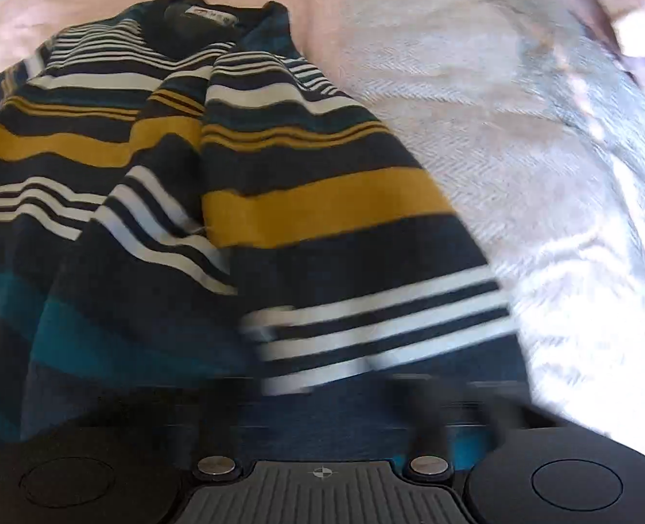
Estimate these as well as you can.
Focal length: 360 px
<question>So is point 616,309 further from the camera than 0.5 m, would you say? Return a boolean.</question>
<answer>False</answer>
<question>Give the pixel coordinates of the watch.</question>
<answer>I don't see a watch.</answer>
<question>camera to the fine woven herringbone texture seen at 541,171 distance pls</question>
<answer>Around 0.270 m.</answer>
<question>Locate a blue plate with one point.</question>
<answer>This photo doesn't show any blue plate.</answer>
